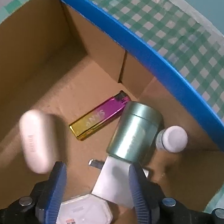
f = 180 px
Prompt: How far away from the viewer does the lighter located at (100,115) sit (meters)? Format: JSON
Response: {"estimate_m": 0.214}

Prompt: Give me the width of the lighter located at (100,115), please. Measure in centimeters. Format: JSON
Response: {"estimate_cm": 2.5}

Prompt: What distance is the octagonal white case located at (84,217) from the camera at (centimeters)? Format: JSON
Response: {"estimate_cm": 18.9}

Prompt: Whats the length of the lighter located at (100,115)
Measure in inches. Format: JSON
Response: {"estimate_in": 3.1}

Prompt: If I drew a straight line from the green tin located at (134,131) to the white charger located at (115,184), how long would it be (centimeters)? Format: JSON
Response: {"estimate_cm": 6.0}

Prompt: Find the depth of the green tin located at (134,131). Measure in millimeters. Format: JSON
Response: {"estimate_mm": 184}

